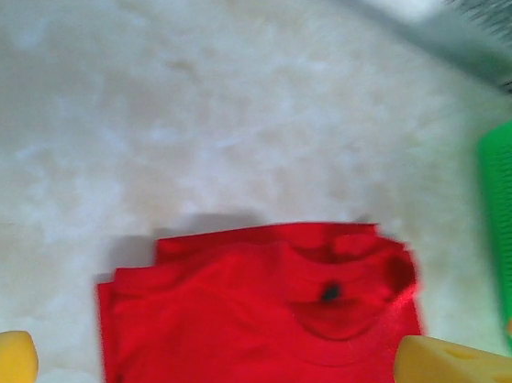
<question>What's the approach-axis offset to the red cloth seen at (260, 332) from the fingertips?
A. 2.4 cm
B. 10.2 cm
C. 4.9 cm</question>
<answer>B</answer>
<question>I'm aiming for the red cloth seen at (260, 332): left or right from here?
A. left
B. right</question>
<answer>B</answer>
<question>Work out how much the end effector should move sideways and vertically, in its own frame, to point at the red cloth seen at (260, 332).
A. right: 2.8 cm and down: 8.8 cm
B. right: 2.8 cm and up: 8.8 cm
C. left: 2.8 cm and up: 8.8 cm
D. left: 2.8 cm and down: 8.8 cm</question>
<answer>A</answer>
